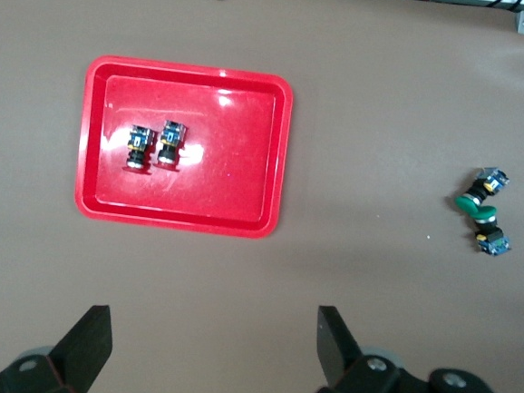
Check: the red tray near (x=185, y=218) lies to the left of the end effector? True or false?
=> true
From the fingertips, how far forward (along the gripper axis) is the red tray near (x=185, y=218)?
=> 42.4 centimeters
